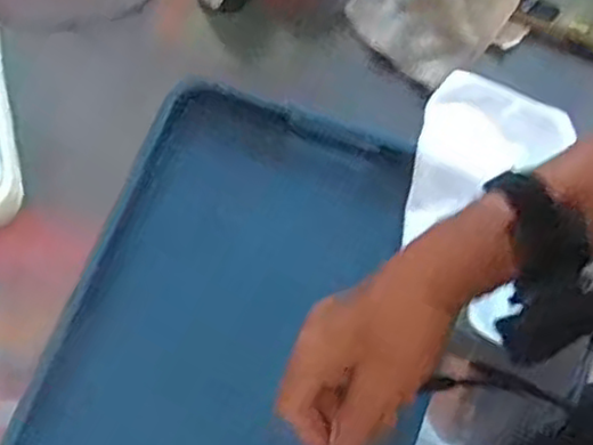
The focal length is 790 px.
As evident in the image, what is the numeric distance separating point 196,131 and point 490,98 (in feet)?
0.825

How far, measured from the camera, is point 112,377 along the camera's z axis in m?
0.645

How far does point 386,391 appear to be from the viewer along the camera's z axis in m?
0.422

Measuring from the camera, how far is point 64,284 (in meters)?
0.790

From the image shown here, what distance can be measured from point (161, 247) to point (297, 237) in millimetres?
118

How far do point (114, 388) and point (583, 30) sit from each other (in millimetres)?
511

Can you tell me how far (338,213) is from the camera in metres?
0.691

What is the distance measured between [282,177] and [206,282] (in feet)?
0.370

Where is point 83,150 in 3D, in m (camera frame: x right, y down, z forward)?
(-0.229, -0.076, 0.864)

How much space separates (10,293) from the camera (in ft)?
2.470

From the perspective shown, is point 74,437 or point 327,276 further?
point 327,276

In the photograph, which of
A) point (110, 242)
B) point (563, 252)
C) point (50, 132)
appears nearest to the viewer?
point (563, 252)

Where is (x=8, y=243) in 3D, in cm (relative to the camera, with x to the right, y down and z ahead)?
(-27.9, 2.2, 76.9)

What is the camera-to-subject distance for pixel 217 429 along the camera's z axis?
2.135ft

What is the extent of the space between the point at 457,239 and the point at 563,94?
14.33 inches

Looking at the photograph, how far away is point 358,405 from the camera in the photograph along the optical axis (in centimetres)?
42.8

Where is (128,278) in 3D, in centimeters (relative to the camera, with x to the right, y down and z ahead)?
(-14.3, 5.0, 67.4)

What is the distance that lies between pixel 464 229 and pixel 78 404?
1.233 ft

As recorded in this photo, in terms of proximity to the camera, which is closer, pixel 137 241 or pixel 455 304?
pixel 455 304

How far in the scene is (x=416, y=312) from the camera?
1.348ft

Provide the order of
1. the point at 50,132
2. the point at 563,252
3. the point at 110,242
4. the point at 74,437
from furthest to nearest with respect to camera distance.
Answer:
the point at 50,132 > the point at 110,242 > the point at 74,437 > the point at 563,252

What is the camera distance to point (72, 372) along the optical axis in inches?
25.07

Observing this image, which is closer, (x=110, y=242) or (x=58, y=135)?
(x=110, y=242)
